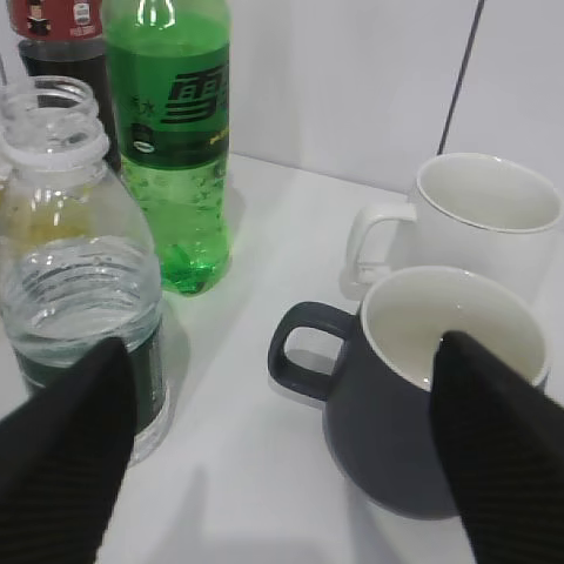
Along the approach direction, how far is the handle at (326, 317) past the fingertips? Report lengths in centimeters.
12.4cm ahead.
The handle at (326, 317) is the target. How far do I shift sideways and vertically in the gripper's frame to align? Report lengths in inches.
Go 0.8in to the right and 2.2in down.
